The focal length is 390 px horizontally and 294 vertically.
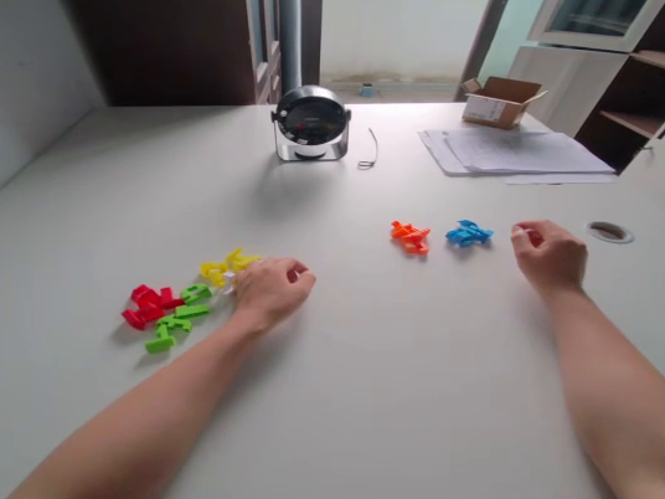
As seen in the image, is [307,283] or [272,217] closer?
[307,283]

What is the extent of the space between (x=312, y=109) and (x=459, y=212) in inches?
14.25

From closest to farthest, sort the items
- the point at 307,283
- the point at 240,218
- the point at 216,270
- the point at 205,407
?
the point at 205,407 < the point at 307,283 < the point at 216,270 < the point at 240,218

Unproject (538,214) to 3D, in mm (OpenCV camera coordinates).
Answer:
(343, -82, 677)

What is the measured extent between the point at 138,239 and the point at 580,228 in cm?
70.7

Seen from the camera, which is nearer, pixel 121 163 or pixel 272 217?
pixel 272 217

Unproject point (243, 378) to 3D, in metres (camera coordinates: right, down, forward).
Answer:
(-0.089, 0.166, 0.398)

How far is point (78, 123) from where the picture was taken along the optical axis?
3.050 feet

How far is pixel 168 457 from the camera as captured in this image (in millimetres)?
328

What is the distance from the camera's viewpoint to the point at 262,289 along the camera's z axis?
45.6 centimetres

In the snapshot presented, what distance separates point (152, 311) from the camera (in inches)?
18.69

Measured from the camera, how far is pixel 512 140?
2.938ft

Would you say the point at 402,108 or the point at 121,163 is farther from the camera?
the point at 402,108

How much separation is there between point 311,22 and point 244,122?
121.3 centimetres

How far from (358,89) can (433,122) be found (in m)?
2.266

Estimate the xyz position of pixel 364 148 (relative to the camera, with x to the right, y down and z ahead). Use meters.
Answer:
(0.068, -0.299, 0.837)

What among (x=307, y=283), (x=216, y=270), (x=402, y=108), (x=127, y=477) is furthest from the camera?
(x=402, y=108)

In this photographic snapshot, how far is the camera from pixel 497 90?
0.919 meters

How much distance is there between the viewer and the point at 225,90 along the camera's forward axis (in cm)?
101.3

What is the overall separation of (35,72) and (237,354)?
0.929 meters

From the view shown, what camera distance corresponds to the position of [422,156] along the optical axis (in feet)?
2.689

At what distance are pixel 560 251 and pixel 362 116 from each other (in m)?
0.710

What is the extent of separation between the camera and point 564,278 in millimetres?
497
